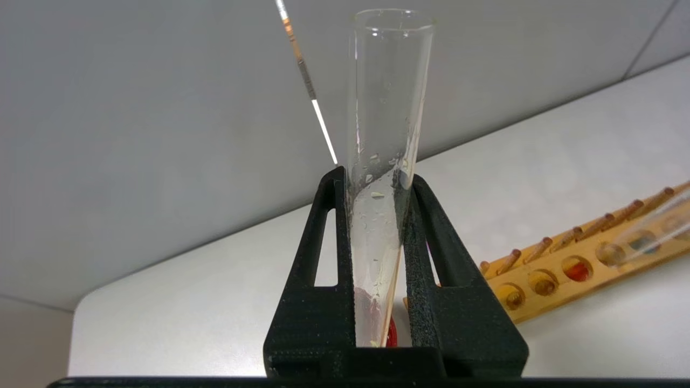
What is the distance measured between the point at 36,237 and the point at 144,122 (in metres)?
0.194

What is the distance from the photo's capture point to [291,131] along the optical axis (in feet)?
1.160

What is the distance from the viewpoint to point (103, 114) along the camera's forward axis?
27.4 centimetres

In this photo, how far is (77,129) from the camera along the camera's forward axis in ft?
0.908

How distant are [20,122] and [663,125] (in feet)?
2.125

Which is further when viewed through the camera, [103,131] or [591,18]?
[591,18]

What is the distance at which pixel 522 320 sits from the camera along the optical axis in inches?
13.41

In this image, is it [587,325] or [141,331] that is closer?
[587,325]

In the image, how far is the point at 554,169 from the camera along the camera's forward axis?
41.4 cm

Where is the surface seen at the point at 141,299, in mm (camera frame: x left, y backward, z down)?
(255, -441, 138)

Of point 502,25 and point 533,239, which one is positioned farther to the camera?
point 533,239

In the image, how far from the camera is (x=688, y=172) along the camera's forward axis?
0.383 meters

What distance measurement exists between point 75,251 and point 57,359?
1.050 feet

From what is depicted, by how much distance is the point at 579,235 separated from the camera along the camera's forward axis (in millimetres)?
303

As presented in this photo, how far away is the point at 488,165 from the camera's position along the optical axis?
0.433 m

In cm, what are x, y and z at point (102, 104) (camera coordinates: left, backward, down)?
(18.5, -26.6, -6.7)

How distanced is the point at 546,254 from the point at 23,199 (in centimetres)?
47.4
